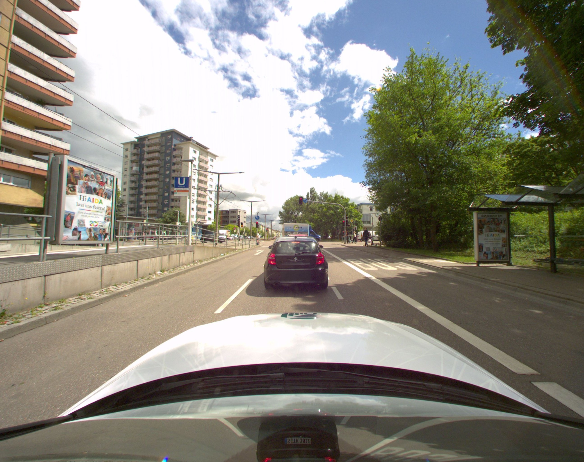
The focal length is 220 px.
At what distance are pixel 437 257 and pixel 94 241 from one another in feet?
45.9

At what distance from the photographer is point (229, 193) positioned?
95.5ft

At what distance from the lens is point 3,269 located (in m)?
3.62

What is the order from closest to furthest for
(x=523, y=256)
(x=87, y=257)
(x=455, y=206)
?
(x=87, y=257)
(x=523, y=256)
(x=455, y=206)

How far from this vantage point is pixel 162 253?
7.89 meters

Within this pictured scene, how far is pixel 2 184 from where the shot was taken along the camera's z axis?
1983cm

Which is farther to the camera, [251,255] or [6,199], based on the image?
[6,199]

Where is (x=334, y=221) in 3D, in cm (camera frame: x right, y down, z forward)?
(1172, -257, 6684)

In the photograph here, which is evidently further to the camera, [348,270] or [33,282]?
[348,270]

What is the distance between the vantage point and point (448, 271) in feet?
26.0

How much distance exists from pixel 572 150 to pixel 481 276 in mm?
6661

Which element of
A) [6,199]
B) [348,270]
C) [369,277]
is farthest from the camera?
[6,199]

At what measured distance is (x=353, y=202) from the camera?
57.5m

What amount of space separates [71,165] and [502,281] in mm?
10910

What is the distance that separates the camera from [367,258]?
1280 cm

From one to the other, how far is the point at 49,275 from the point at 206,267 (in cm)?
548

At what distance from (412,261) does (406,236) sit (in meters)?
10.5

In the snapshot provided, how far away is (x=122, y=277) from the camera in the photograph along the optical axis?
20.0ft

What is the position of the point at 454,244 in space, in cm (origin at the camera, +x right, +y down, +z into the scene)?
(1311, 118, 1808)

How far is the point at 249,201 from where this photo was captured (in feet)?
175

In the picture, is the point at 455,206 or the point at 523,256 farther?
the point at 455,206

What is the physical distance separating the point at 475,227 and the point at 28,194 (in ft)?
120

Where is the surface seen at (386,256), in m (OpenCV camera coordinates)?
(5.57, 1.63, 13.45)
